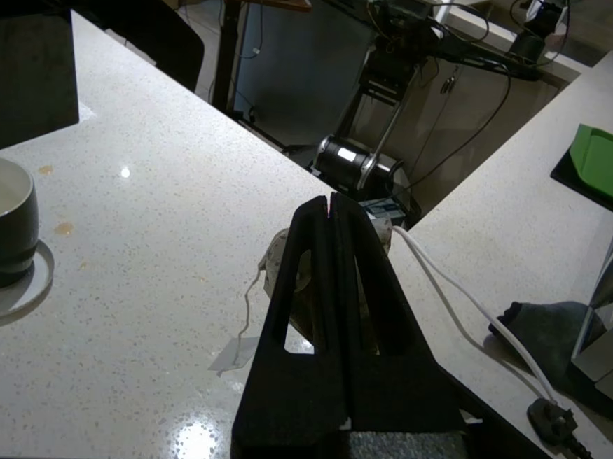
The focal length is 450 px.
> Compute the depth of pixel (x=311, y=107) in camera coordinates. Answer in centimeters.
193.3 cm.
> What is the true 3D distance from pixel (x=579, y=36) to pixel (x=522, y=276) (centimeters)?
164.8 cm.
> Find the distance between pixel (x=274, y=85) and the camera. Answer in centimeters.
199.8 cm.
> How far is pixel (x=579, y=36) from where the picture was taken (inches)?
70.7 in.
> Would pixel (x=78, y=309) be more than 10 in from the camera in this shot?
Yes.
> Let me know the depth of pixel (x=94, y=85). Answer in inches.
27.0 in.
